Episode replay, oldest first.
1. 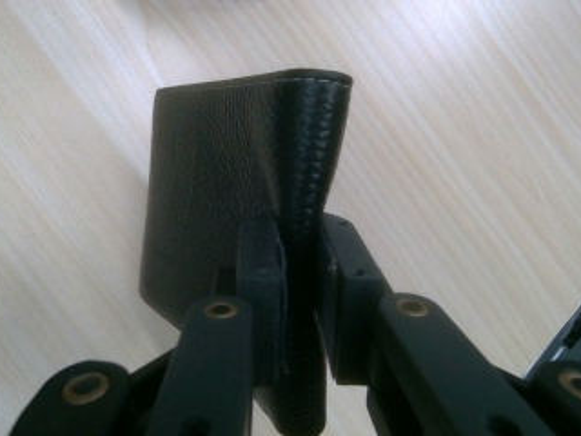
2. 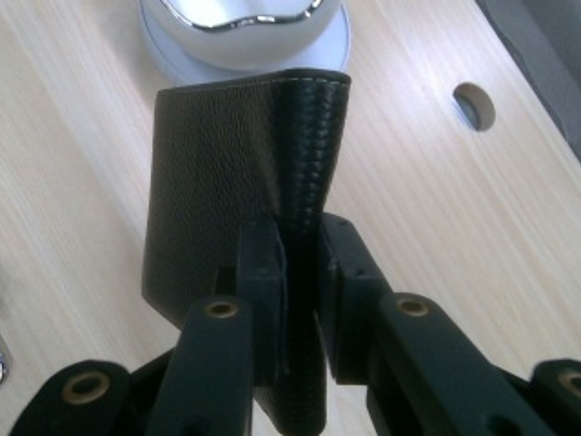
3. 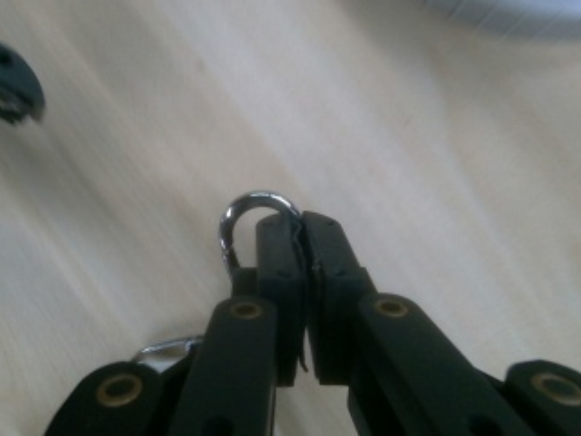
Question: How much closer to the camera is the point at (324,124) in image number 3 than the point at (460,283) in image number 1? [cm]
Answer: 12.5

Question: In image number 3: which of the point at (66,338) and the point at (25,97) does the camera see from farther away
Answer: point at (66,338)

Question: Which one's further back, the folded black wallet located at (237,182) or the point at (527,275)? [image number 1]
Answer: point at (527,275)

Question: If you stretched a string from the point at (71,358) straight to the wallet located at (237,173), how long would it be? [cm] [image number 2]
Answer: 17.2

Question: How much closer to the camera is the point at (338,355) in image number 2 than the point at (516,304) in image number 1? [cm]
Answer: 19.6

